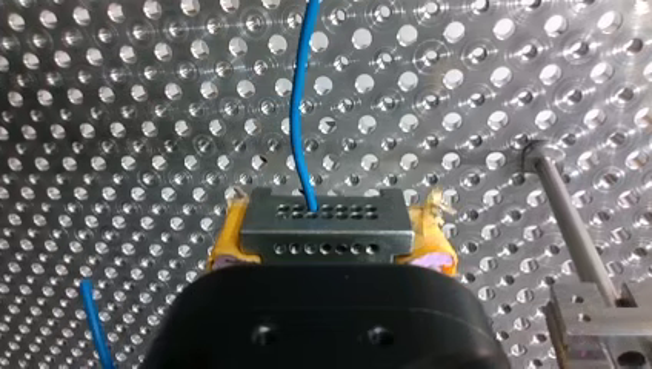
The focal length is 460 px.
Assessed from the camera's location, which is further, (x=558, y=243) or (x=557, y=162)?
(x=558, y=243)

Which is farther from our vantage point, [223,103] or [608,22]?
[223,103]

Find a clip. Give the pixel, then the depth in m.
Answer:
(574, 231), 0.159 m

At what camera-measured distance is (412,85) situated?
21.3 cm

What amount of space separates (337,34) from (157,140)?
118 mm

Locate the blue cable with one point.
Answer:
(299,99)

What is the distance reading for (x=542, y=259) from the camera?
0.240m

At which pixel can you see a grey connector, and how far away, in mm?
(323, 225), 115 mm

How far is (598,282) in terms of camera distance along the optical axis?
0.438 ft

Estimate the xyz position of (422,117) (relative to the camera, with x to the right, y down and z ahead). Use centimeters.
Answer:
(4.6, -3.5, 21.9)

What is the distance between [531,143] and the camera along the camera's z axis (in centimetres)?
21.4

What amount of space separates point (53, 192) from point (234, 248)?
0.758 feet

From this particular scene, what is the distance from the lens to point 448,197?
0.235 m

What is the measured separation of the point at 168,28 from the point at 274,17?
0.179 feet

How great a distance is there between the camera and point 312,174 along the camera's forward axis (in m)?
0.246

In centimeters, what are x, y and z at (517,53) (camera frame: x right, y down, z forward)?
(8.2, -5.9, 19.8)

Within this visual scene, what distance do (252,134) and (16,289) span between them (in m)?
0.240

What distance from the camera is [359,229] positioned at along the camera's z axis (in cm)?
11.3

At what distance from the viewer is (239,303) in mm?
78

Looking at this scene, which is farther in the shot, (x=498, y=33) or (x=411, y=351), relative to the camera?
(x=498, y=33)
